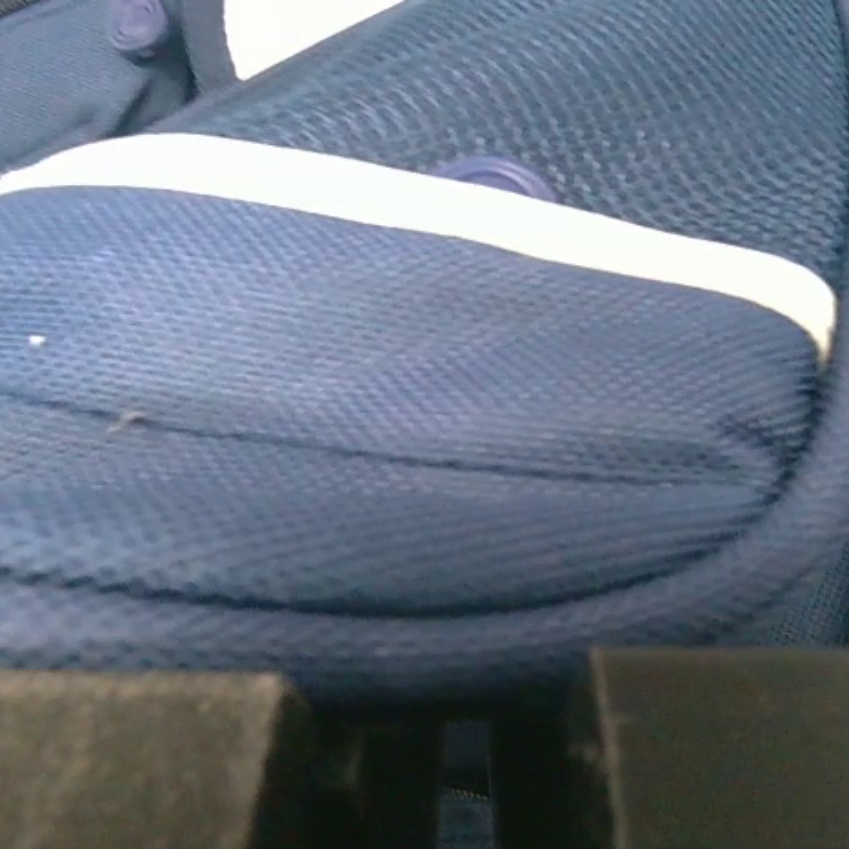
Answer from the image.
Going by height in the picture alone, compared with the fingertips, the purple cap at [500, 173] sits higher.
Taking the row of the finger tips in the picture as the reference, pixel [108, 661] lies below it.
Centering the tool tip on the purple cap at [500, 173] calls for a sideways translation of 10mm to the right.
